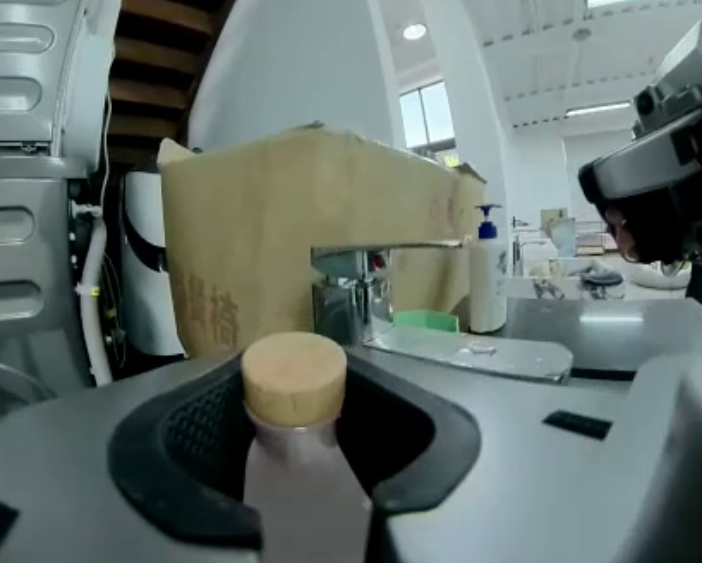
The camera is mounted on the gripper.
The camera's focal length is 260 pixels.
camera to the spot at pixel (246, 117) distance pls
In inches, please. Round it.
43 in.
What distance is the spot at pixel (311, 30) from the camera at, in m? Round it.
0.75 m.
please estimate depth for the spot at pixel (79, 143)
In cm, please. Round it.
21 cm.
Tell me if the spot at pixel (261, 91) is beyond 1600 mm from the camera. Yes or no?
No.
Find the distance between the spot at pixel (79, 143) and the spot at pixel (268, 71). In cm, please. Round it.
108 cm.
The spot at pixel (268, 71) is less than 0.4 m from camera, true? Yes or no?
No.
